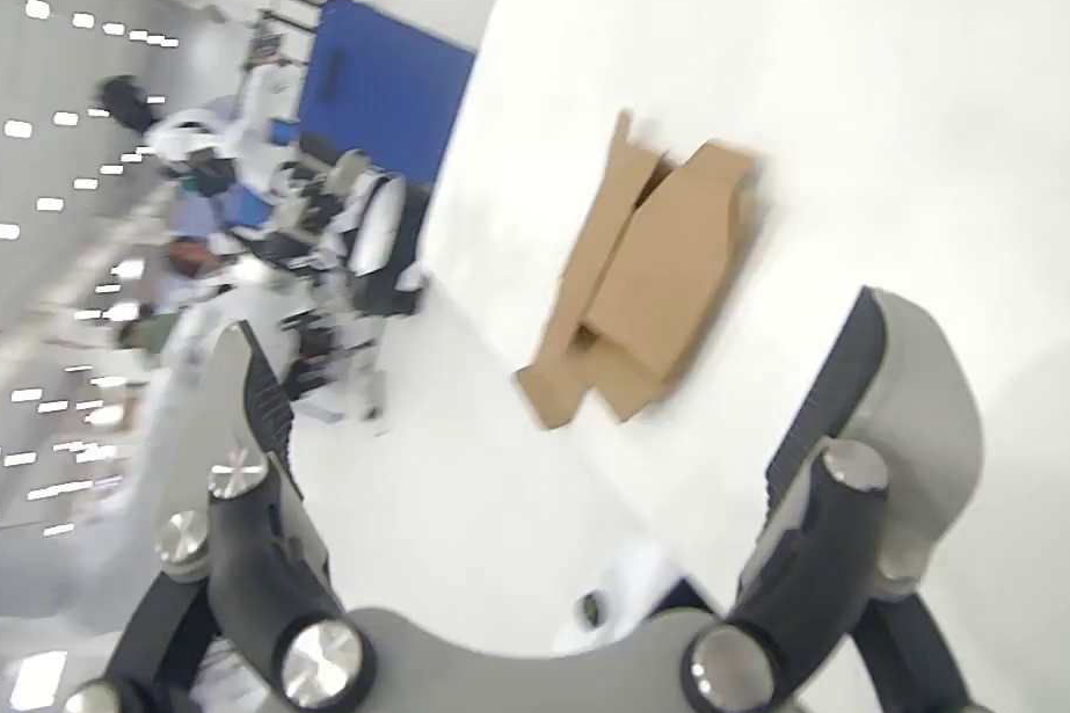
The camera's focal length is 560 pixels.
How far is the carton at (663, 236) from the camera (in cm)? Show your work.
Physical span: about 16.9 cm
Edge pixels: (599, 398), (700, 146)
Apparent span = sqrt((700 - 599)^2 + (398 - 146)^2) = 271 px
Depth = focal length * physical span / apparent span = 560 * 16.9 / 271 = 34.9 cm
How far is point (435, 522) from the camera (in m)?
2.12
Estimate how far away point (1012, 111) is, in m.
0.21
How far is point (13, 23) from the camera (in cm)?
497.9
